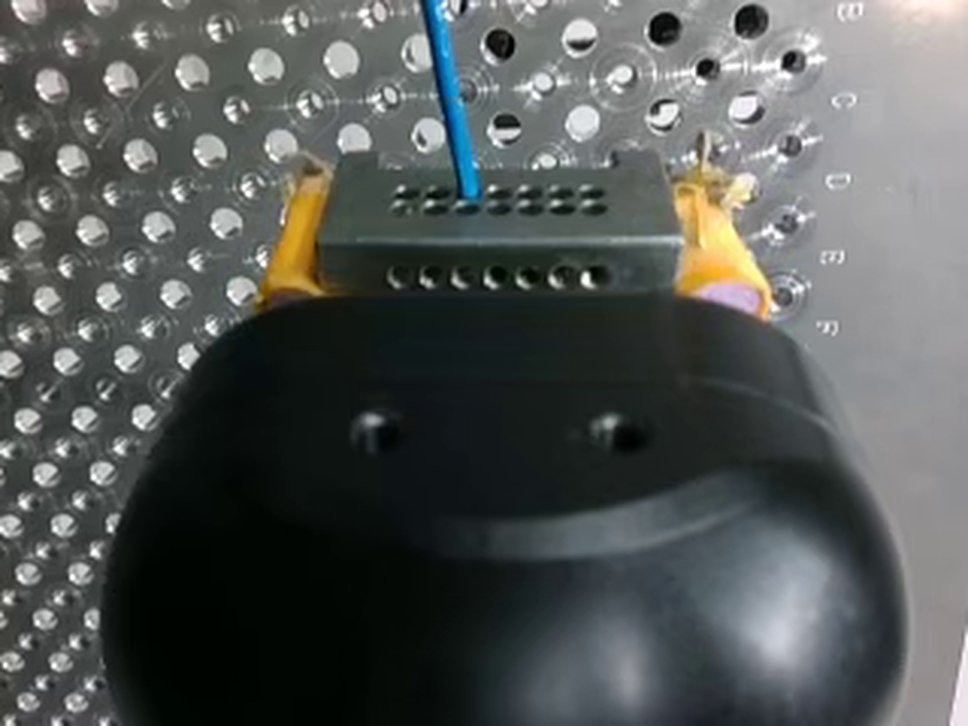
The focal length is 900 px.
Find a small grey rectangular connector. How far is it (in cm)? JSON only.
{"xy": [567, 228], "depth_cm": 11.7}
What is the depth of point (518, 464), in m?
0.073
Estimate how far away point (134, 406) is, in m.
0.287
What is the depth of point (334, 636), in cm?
6.8
